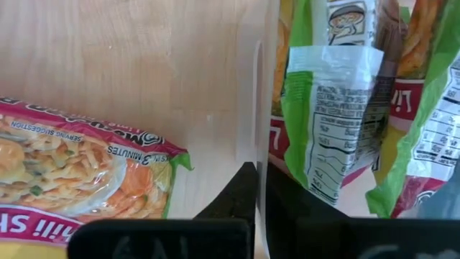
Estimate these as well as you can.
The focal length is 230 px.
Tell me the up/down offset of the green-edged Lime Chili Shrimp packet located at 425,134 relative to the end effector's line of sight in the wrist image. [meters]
0.021 meters up

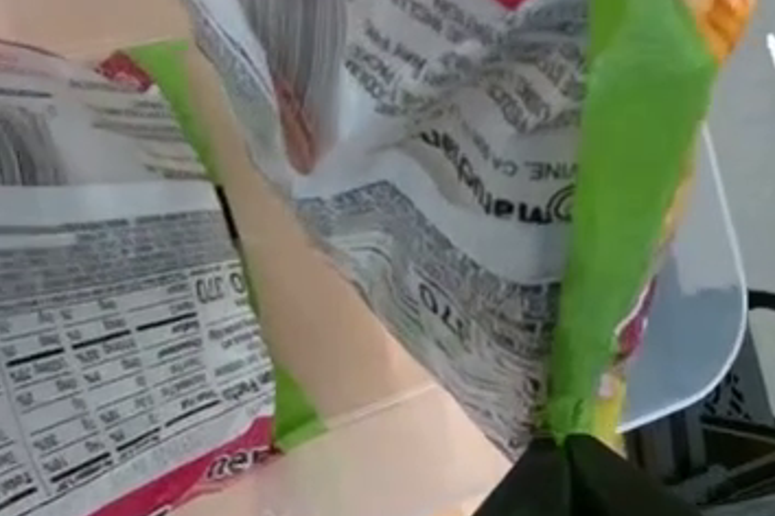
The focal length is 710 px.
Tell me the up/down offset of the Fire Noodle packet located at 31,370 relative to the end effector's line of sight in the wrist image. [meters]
0.009 meters up

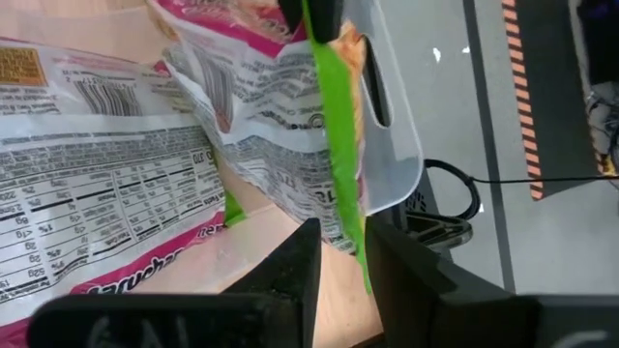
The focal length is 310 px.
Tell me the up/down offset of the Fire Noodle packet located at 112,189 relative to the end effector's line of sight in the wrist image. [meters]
0.007 meters up

